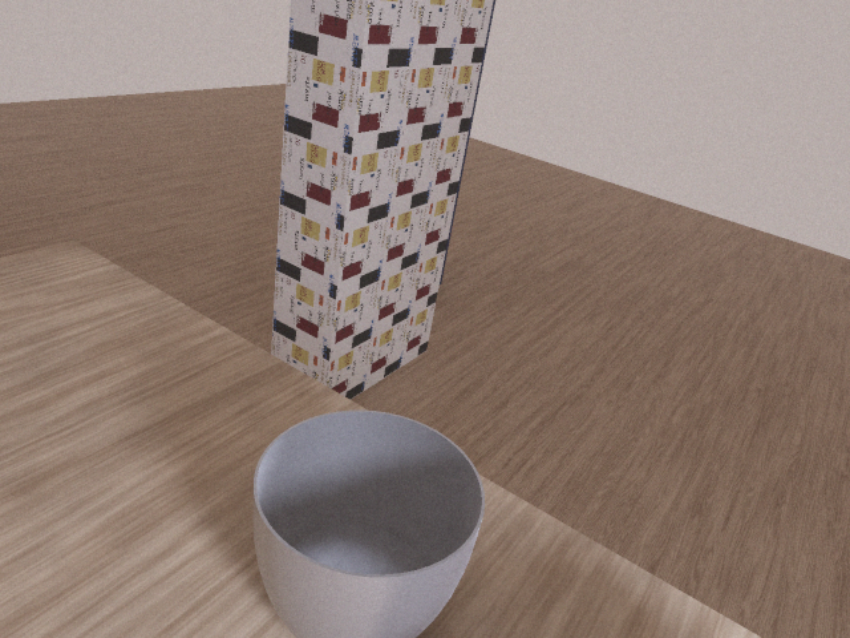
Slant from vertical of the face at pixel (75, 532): 90°
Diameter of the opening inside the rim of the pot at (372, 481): 12.3 cm
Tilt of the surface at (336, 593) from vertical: 2°
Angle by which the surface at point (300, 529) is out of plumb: 22°
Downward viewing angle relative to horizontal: 29°
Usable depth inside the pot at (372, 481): 8.4 cm
